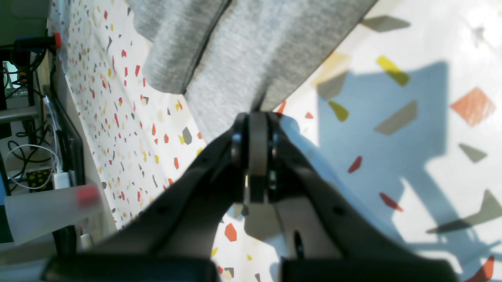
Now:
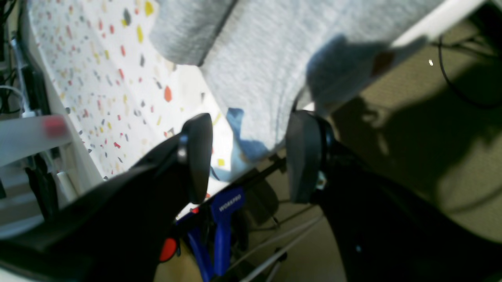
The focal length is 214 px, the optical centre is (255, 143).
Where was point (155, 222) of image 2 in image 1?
on the gripper
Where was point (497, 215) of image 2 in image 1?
out of view
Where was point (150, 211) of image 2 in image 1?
on the gripper
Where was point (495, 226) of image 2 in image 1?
out of view
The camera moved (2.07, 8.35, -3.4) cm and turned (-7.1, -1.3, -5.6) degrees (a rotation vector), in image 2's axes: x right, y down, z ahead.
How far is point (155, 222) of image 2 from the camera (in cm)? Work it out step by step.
Match in image 1: it moves with the camera, so can't triangulate
Depth ≈ 7.4 cm
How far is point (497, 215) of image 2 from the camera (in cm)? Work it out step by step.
Match in image 1: out of view, so can't triangulate
Depth ≈ 61.0 cm
